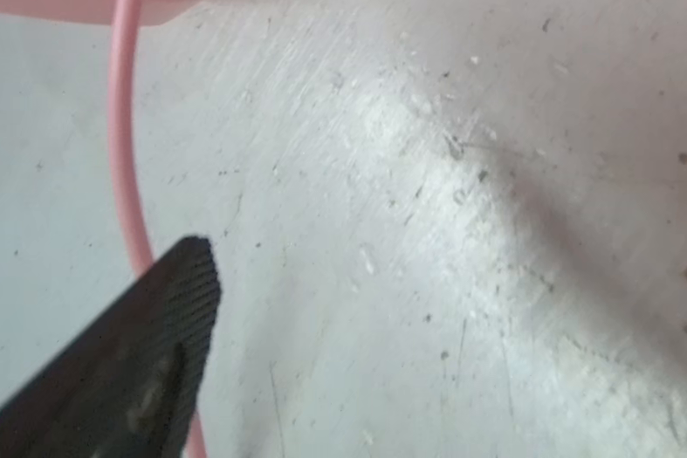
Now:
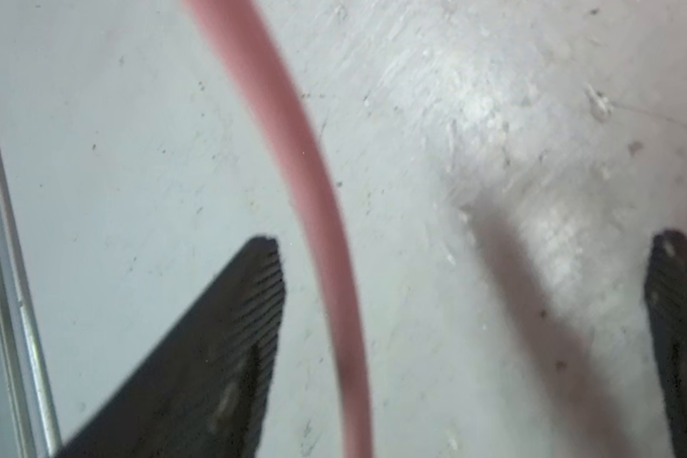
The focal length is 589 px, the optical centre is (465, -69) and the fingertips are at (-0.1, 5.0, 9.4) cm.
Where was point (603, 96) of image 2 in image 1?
[457, 139]
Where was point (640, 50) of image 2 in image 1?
[480, 100]
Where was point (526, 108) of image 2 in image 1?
[403, 157]
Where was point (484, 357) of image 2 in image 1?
[386, 363]
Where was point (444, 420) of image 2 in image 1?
[360, 423]
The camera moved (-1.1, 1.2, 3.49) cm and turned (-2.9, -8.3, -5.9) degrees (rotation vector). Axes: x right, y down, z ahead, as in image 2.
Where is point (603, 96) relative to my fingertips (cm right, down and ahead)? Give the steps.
In image 1: (457, 139)
Lens distortion: small
Corrected for the turn = (457, 139) rotated by (2.9, 8.3, 5.9) degrees = (522, 110)
Parallax in x = 522 − 603 = -81 px
Pixels from centre = 522 − 465 = 57 px
Depth = (focal length × move right − pixels from centre × move ahead) / parallax = (589 × (-1.1) − 57 × 3.49) / (-81) = (-647.9 − 198.93) / (-81) = -846.83 / (-81) = 10.5 cm
Right of the camera = (x − centre x) × depth / focal length = (603 − 465) × 10.5 / 589 = 2.5 cm
Down from the camera = (y − centre y) × depth / focal length = (96 − (-69)) × 10.5 / 589 = 2.9 cm
Offset = (right, down, depth) − fingertips = (2.5, 2.9, 10.5) − (-0.1, 5.0, 9.4) = (2.6, -2.1, 1.1) cm
Between the fingers? no
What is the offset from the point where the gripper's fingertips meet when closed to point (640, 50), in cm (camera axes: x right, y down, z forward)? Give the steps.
In image 1: (480, 100)
Lens distortion: small
Corrected for the turn = (480, 100) rotated by (2.9, 8.3, 5.9) degrees = (549, 75)
Parallax in x = 549 − 640 = -91 px
Pixels from centre = 549 − 465 = 84 px
Depth = (focal length × move right − pixels from centre × move ahead) / parallax = (589 × (-1.1) − 84 × 3.49) / (-91) = (-647.9 − 293.16) / (-91) = -941.06 / (-91) = 10.3 cm
Right of the camera ≈ 3.1 cm
Down from the camera ≈ 1.9 cm
Offset = (right, down, depth) − fingertips = (3.1, 1.9, 10.3) − (-0.1, 5.0, 9.4) = (3.2, -3.1, 0.9) cm
Between the fingers? no
